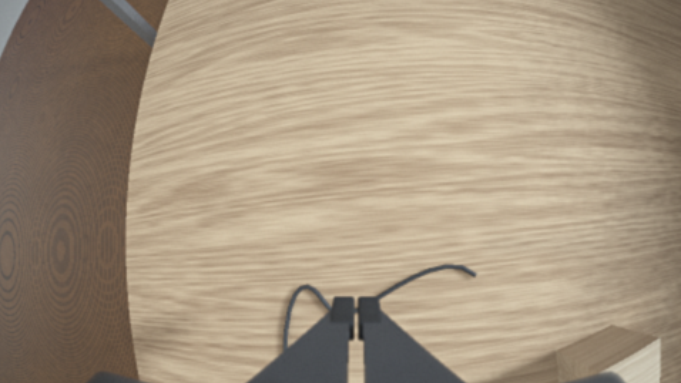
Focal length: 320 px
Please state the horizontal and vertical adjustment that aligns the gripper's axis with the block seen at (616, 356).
Correction is 5.8 inches right and 1.8 inches down.

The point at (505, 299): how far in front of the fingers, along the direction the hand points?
2.2 inches in the pointing direction.

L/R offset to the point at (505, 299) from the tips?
I'd say 3.7 inches right.

